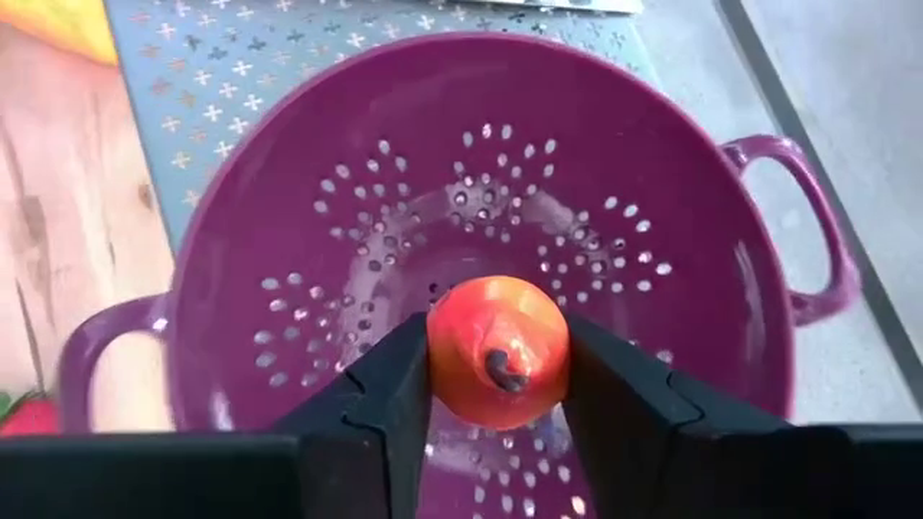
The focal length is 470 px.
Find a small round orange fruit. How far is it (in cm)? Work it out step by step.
Position in the image: (498, 338)
Edge pixels: (493, 277), (505, 428)
Size in the image = √((505 - 493)² + (428 - 277)²) = 151 px
Physical size ≈ 3.0 cm
Distance from the camera = focal length × physical size / size in the image = 470 × 3.0 / 151 = 9.3 cm
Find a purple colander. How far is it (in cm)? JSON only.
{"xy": [472, 156], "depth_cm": 15.0}
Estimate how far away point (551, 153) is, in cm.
15.0
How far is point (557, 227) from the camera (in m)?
0.163
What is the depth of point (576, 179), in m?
0.154
